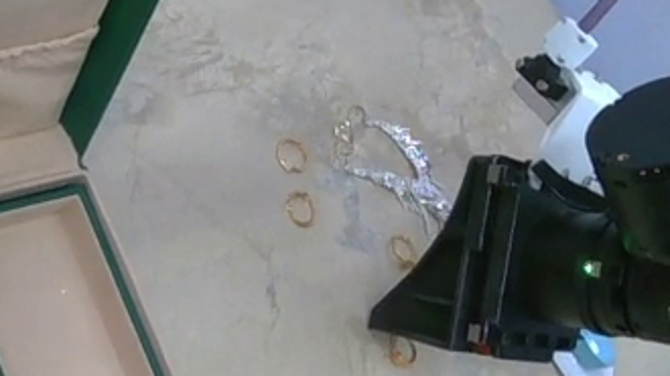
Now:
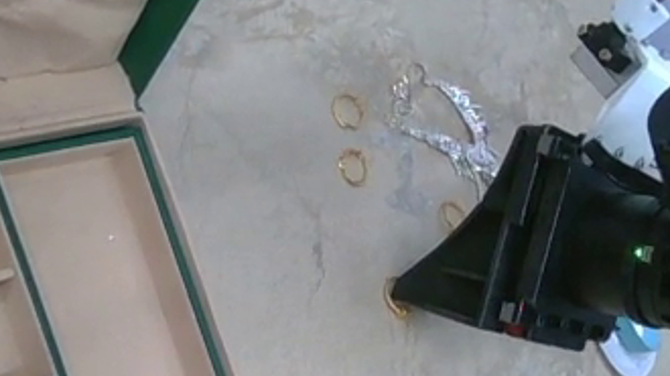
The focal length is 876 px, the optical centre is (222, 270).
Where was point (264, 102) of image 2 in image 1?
[210, 152]
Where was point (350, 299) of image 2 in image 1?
[306, 337]
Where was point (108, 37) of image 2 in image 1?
[47, 102]
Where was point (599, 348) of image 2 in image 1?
[558, 366]
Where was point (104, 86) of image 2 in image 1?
[47, 148]
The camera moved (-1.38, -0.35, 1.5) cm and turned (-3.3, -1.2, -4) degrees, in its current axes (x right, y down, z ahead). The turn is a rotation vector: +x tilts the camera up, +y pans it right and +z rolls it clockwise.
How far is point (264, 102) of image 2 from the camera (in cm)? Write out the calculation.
Same point in image 1: (210, 152)
Lens distortion: small
Without the rotation = (210, 152) rotated by (3.3, 1.2, 4) degrees = (238, 100)
Disparity in x = 238 - 264 = -26 px
Pixels from centre = 238 - 222 = 16 px
Depth = (focal length × move right - pixels from centre × move ahead) / disparity = (876 × (-1.38) - 16 × 1.5) / (-26) = (-1208.88 - 24) / (-26) = -1232.88 / (-26) = 47.4 cm
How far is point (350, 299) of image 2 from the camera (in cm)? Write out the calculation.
Same point in image 1: (306, 337)
Lens distortion: small
Without the rotation = (306, 337) rotated by (3.3, 1.2, 4) degrees = (321, 293)
Disparity in x = 321 - 350 = -29 px
Pixels from centre = 321 - 222 = 99 px
Depth = (focal length × move right - pixels from centre × move ahead) / disparity = (876 × (-1.38) - 99 × 1.5) / (-29) = (-1208.88 - 148.5) / (-29) = -1357.38 / (-29) = 46.8 cm
